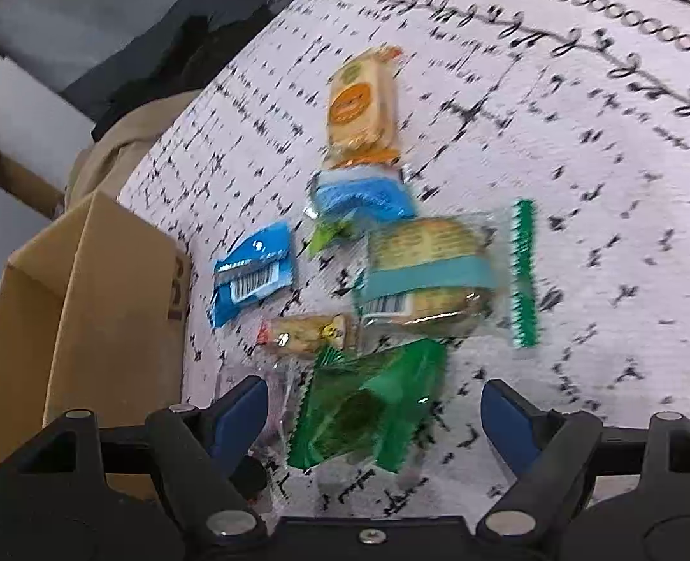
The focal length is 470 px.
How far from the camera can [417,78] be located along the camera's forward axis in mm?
256

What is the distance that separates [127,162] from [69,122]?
3.590ft

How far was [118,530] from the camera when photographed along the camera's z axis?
2.02 inches

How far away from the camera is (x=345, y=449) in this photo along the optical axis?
16.2cm

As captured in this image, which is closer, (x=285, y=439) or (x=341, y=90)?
(x=285, y=439)

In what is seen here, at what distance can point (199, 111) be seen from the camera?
41.9 centimetres

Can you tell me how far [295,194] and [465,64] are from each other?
123 millimetres

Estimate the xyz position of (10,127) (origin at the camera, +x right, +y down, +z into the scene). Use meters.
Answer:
(-1.257, -0.552, 1.373)

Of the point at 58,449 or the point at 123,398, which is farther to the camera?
the point at 123,398

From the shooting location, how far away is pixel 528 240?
173 millimetres

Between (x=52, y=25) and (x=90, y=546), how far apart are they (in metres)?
1.923

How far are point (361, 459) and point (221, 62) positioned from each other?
135.9 cm

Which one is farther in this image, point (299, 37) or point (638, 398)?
point (299, 37)

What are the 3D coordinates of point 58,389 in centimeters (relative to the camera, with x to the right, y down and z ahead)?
(-14.3, 5.4, 19.9)

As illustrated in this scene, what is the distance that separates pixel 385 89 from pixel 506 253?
0.128 m

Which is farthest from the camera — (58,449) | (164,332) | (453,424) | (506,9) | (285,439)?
(164,332)

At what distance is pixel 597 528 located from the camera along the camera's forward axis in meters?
0.049

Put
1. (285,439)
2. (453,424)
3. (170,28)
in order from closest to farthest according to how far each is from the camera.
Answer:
(453,424), (285,439), (170,28)

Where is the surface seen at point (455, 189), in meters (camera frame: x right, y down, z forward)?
(0.049, -0.041, 0.206)

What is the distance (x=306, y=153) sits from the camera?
28.9cm

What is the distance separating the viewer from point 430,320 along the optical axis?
166mm

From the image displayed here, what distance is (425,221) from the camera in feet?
0.607

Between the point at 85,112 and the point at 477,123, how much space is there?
5.776 ft
